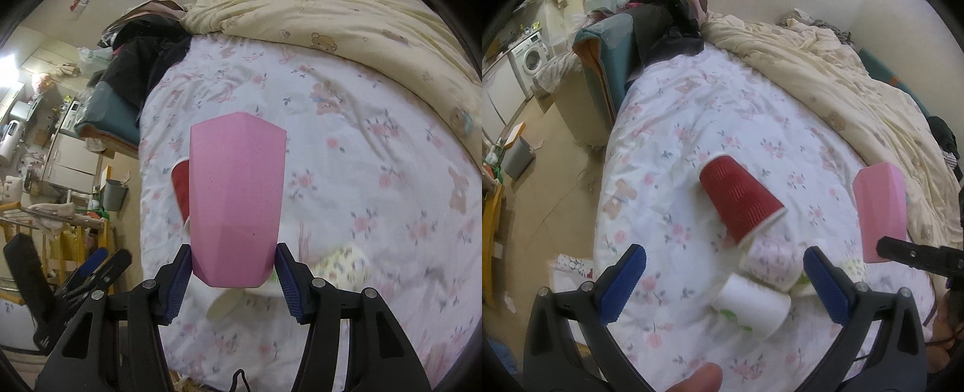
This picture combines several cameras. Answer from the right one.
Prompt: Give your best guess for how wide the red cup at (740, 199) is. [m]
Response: 0.068

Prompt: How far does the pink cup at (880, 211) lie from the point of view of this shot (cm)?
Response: 12.8

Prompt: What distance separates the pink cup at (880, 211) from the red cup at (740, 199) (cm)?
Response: 16.2

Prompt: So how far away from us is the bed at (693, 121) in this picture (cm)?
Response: 36.2

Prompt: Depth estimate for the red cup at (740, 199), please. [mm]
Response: 229

